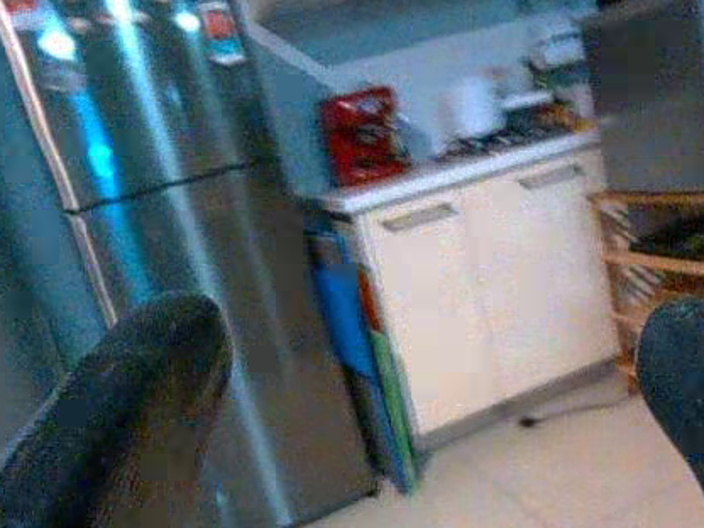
### Depth of point (x=176, y=357) from the viewer? Answer in inches. Use a full sentence.
In camera coordinates, point (x=176, y=357) has a depth of 3.3 inches.

### Say the depth of point (x=154, y=68). Answer in inches. Use a full sentence.
Point (x=154, y=68) sits 50.8 inches from the camera.

### which of point (x=51, y=88) and point (x=183, y=327) does the camera see from farther away
Use a full sentence.
Given point (x=51, y=88) and point (x=183, y=327), the farther one from the lens is point (x=51, y=88).

### Which of point (x=66, y=78) or point (x=176, y=334) is the shorter distance from the camera? Use a full sentence.
Weighing point (x=66, y=78) against point (x=176, y=334) for camera distance, the nearer is point (x=176, y=334).

### Please report the distance between the lens and point (x=115, y=329). Answer in inches. Use a full sentence.
In camera coordinates, point (x=115, y=329) has a depth of 3.4 inches.

